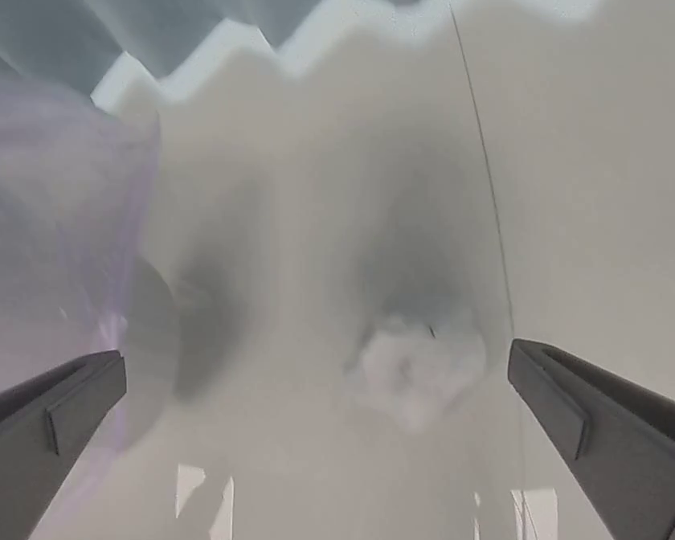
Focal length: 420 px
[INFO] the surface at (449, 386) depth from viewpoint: 13 inches
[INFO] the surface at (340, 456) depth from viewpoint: 15 inches
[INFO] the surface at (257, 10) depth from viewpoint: 17 inches
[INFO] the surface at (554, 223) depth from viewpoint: 14 inches
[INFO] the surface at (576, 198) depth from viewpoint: 14 inches
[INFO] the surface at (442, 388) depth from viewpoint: 13 inches
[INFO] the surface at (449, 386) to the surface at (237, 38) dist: 22 inches
